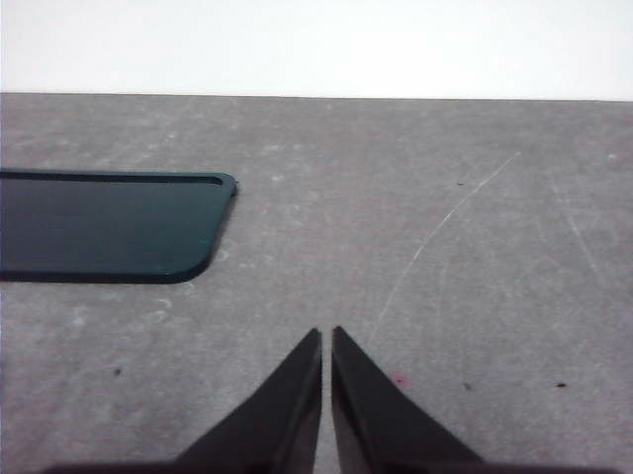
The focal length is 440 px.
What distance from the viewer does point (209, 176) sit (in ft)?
1.460

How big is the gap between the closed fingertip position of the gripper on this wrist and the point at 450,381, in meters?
0.156

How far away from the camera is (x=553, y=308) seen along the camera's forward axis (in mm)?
304

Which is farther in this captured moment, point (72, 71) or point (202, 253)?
point (72, 71)

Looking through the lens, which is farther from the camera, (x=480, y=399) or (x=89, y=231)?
(x=89, y=231)

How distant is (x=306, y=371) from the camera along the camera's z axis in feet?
0.311

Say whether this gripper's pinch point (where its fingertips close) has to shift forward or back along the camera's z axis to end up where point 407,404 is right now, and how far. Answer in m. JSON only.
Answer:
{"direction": "back", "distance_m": 0.041}

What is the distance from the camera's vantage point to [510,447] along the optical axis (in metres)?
0.220

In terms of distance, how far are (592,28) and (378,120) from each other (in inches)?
13.55

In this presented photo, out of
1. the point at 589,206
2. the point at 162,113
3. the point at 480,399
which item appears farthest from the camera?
the point at 162,113

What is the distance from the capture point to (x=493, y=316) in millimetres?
297

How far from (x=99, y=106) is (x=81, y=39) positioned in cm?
11.6

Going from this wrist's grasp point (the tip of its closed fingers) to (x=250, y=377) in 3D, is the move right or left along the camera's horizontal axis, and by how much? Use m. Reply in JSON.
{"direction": "left", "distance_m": 0.043}

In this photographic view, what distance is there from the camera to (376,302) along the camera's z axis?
0.307 m

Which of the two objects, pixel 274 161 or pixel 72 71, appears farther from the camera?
pixel 72 71

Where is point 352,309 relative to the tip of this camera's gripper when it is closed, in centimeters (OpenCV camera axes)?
(1.8, 2.0, 17.7)

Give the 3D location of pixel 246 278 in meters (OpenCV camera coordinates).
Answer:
(-0.057, 0.032, 0.326)

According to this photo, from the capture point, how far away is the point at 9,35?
2.180ft

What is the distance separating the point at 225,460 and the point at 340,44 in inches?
26.68

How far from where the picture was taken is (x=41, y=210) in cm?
39.2

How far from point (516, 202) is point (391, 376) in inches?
9.93

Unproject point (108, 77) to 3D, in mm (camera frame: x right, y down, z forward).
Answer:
(-335, -246, 696)

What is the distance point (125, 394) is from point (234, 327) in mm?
72

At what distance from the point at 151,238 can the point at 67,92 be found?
1.592ft

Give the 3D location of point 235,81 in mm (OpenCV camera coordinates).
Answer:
(-138, -240, 695)

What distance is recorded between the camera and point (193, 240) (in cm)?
35.6

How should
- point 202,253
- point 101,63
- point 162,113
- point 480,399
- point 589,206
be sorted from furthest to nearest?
point 101,63
point 162,113
point 589,206
point 202,253
point 480,399
